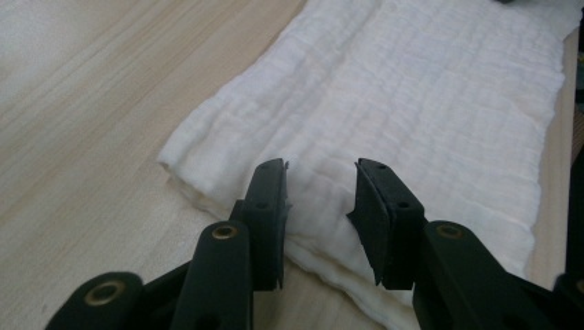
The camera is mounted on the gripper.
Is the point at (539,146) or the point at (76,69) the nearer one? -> Of the point at (539,146) and the point at (76,69), the shallower in depth is the point at (76,69).
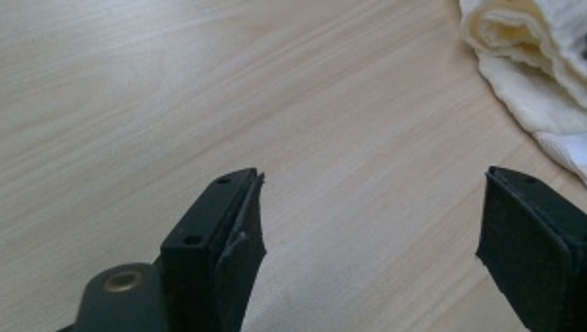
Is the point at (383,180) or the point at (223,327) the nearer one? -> Of the point at (383,180) and the point at (223,327), the shallower in depth is the point at (223,327).
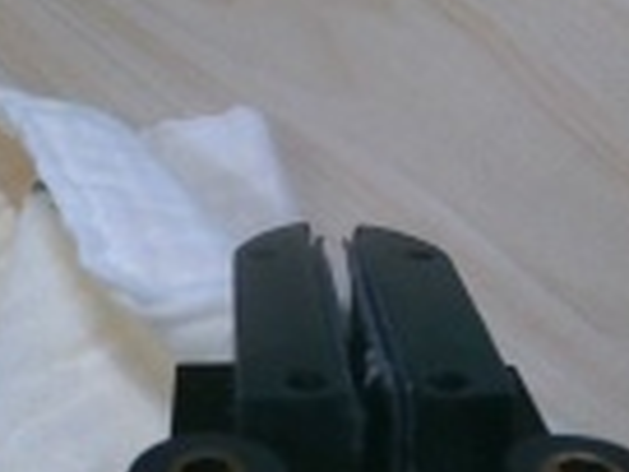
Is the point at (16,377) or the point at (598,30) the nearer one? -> Of the point at (16,377) and the point at (598,30), the shallower in depth is the point at (16,377).
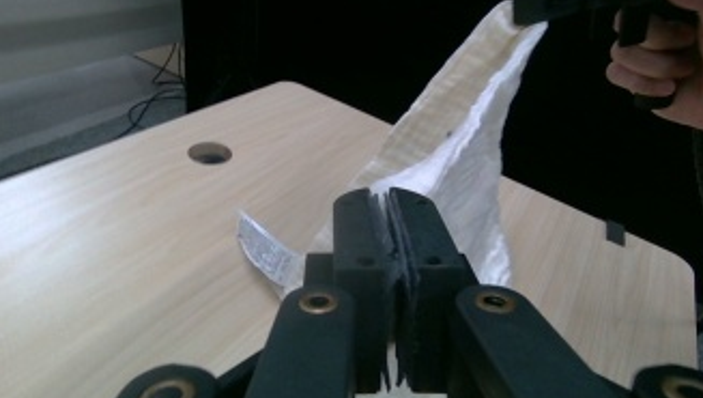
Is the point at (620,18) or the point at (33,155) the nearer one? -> Of the point at (620,18) and the point at (33,155), the shallower in depth is the point at (620,18).
